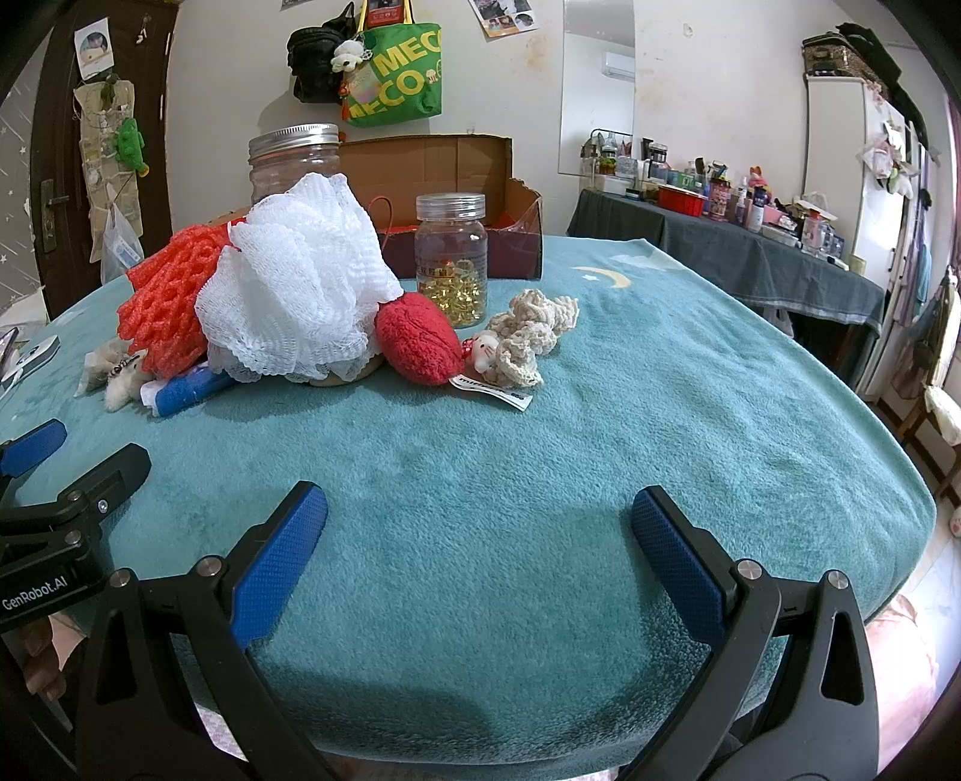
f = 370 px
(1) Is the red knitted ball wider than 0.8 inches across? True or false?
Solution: True.
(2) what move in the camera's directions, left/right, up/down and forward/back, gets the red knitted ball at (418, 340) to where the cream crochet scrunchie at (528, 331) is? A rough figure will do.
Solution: 2 inches to the right, 0 inches up, 0 inches forward.
